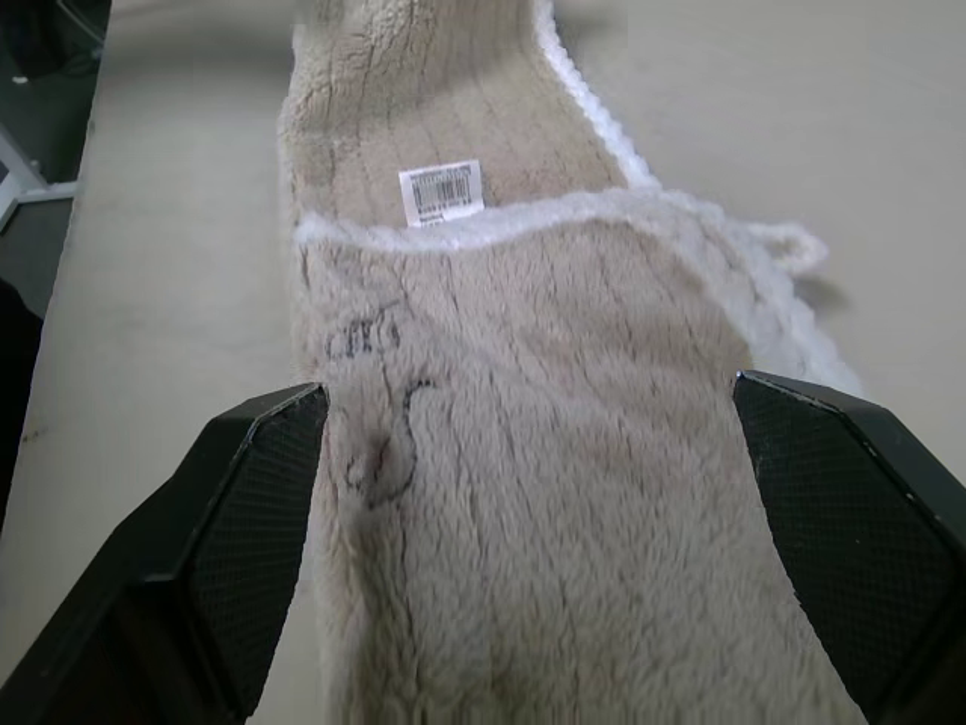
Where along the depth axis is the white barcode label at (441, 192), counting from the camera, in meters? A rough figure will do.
0.16
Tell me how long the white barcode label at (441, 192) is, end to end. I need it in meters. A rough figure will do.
0.02
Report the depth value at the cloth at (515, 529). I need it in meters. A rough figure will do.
0.10
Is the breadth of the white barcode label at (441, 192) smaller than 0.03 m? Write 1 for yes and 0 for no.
1
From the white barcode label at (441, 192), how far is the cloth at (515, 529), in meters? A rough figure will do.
0.10
